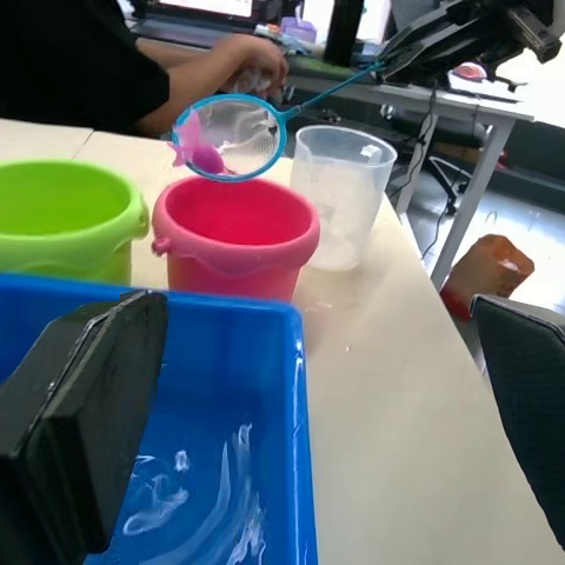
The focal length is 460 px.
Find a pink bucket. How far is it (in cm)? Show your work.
Location: (223, 253)
Edges: (154, 228), (317, 244)
Apparent size = sqrt((317 - 154)^2 + (244 - 228)^2) = 164 px
Actual size: about 10.0 cm
Depth = focal length * actual size / apparent size = 460 * 10.0 / 164 = 28.0 cm
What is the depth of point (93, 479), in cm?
6.3
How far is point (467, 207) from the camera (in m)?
1.26
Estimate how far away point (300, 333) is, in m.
0.25
